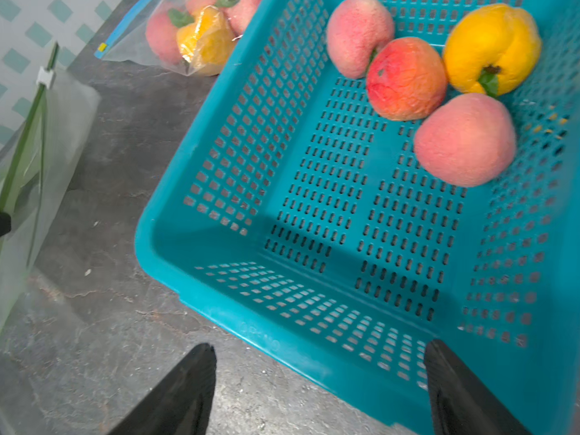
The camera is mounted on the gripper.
In this image, the depth of the spot at (x=75, y=23) is roughly 59.2 centimeters.
In this image, the depth of the spot at (x=211, y=330) is roughly 28.8 centimeters.
In this image, the depth of the spot at (x=202, y=74) is roughly 35.6 centimeters.
